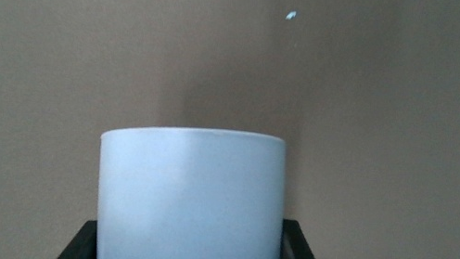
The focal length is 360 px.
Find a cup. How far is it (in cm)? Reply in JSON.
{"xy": [192, 198], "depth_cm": 11.6}
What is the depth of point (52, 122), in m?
0.241
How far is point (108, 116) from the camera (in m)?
0.243
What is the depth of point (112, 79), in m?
0.244
